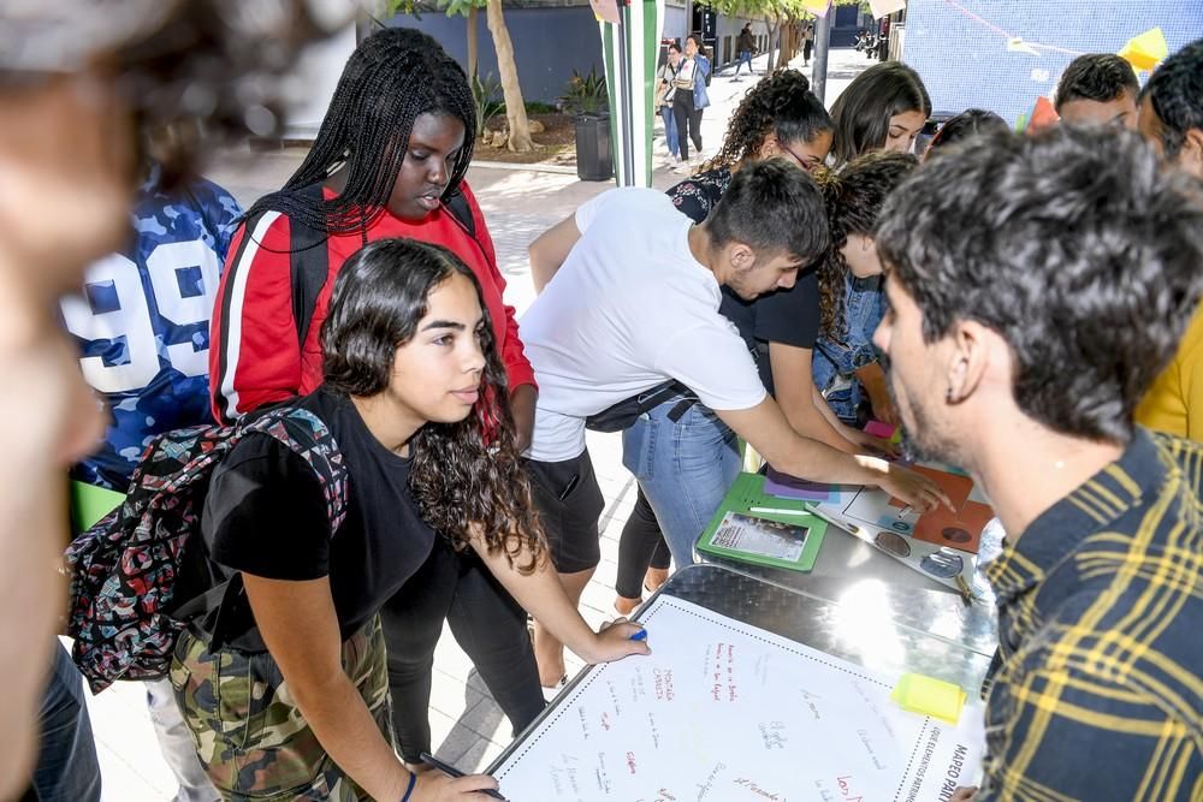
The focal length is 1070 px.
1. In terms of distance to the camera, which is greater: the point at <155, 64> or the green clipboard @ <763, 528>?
the green clipboard @ <763, 528>
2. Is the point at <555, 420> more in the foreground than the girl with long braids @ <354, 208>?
no
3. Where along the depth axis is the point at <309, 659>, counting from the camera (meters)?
1.543 meters
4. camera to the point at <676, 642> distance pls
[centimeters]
174.1 centimeters
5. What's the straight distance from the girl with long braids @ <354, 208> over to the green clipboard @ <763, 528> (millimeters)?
962 millimeters
